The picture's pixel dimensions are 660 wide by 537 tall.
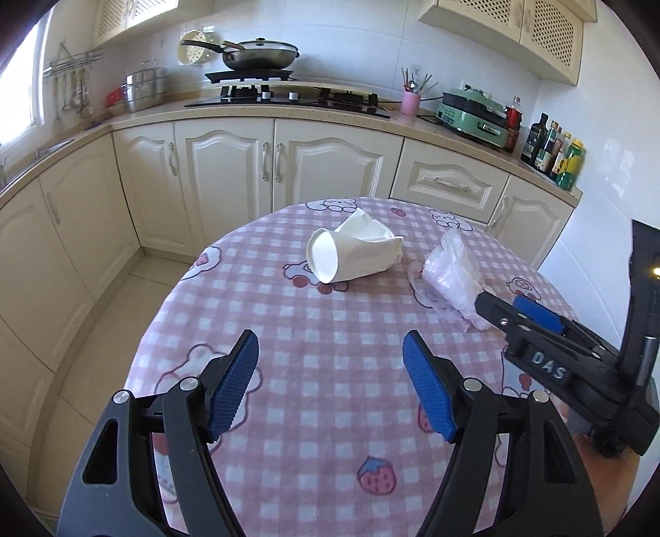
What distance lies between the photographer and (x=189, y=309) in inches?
8.30

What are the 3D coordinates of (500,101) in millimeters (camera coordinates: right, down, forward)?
(908, -888, 903)

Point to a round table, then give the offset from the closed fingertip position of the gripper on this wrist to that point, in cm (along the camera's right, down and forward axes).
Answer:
(289, 475), offset (-2.6, 10.1, -0.5)

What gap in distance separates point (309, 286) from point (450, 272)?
13.9 centimetres

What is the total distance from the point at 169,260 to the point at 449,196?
136.4 cm

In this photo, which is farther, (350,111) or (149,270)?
(149,270)

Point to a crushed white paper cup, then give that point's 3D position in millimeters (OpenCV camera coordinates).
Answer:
[351,256], at (20, -11, 232)

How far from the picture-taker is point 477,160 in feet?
2.224

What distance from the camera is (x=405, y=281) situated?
0.913 feet

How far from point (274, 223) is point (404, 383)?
24.5 cm

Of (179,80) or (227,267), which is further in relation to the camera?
(179,80)

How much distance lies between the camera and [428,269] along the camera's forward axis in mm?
245

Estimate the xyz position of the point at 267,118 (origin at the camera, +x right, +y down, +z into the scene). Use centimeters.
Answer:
(-19.7, -47.1, 68.4)

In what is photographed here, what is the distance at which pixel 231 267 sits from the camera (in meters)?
0.259

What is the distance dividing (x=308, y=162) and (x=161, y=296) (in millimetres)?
915

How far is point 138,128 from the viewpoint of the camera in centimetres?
69.3

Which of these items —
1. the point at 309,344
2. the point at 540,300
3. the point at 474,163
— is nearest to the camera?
the point at 309,344

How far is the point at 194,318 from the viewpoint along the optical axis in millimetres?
206

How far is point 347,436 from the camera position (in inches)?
6.00
